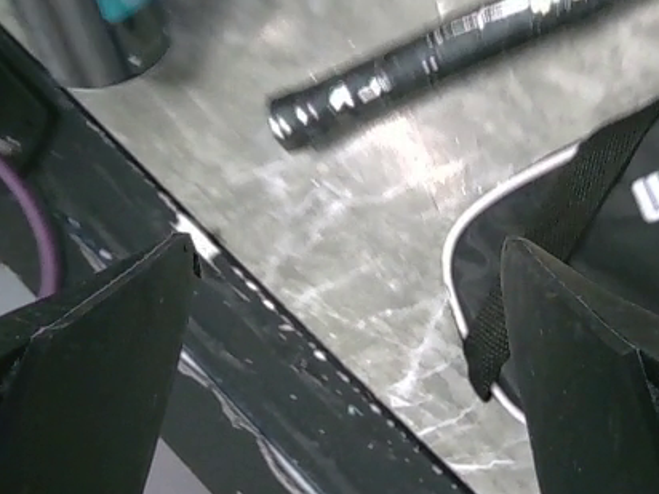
> hand lined up w/ the black racket handle at (535, 8) to within 1 inch? Write 1 for yes and 0 for no.
0
